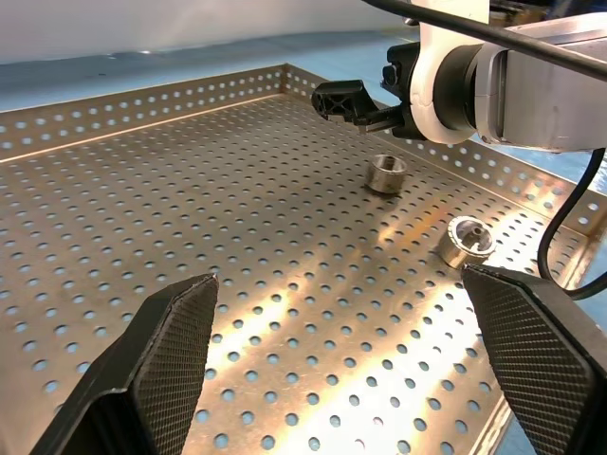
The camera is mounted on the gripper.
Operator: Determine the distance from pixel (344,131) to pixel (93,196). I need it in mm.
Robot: 269 mm
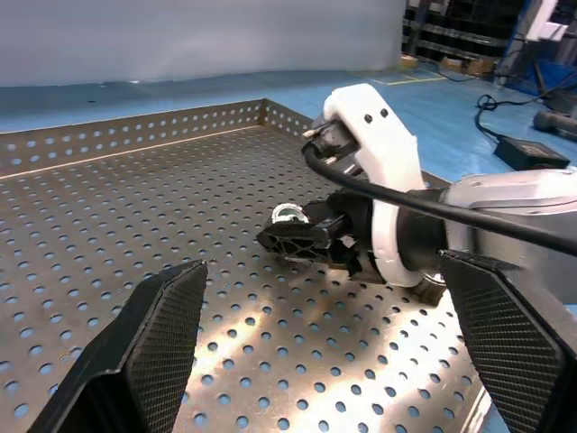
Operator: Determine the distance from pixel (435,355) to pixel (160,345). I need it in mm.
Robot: 206 mm
